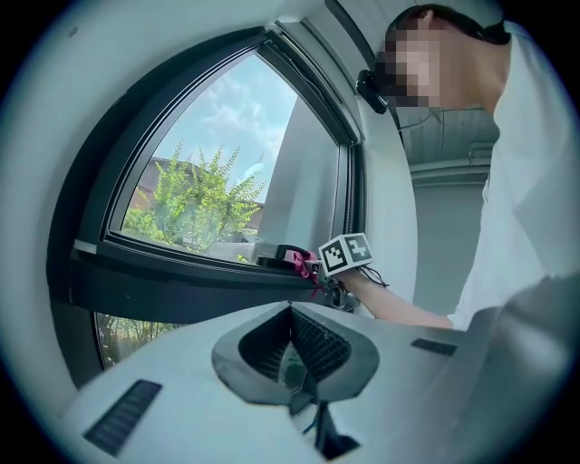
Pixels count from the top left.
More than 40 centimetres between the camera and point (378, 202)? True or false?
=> True
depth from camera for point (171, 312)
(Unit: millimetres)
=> 138 millimetres
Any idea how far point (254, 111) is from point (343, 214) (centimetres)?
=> 53.0 centimetres
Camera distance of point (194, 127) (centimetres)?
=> 22.8 centimetres
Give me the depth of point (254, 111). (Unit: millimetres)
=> 333 millimetres
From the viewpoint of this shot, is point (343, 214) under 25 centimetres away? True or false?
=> False
